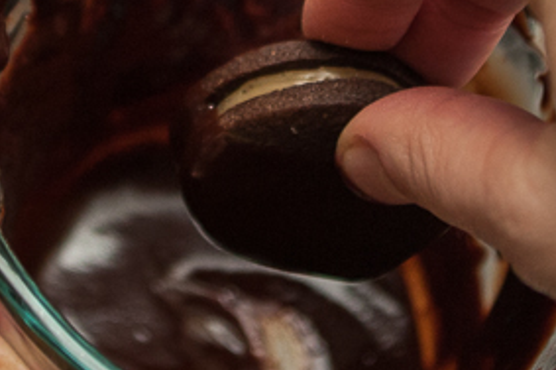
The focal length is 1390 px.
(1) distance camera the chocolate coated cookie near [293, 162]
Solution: 19.8 cm from the camera.
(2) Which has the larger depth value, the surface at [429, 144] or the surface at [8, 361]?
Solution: That's the surface at [8, 361].
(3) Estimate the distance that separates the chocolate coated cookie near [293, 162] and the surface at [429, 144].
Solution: Straight line: 3.9 cm.
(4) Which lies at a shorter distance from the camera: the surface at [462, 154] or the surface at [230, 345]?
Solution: Should be the surface at [462, 154].
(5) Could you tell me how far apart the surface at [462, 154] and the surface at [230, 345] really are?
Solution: ~8.5 cm
